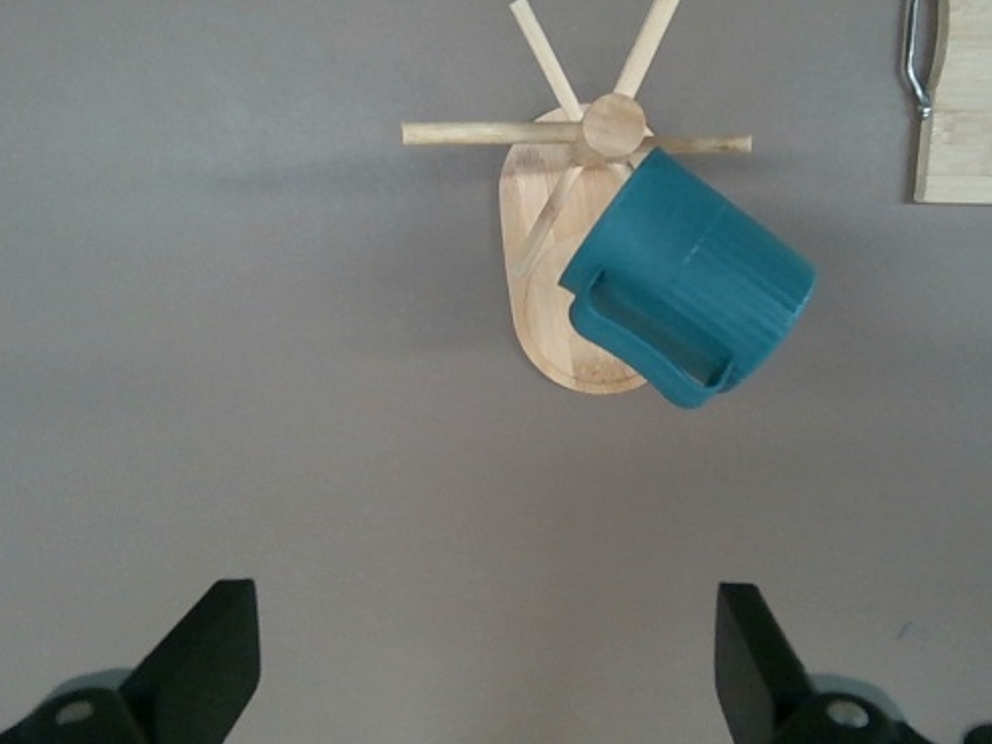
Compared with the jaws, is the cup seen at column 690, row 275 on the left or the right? Relative to my fingers, the cup seen at column 690, row 275 is on my right.
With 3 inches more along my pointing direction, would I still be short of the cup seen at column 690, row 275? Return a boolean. true
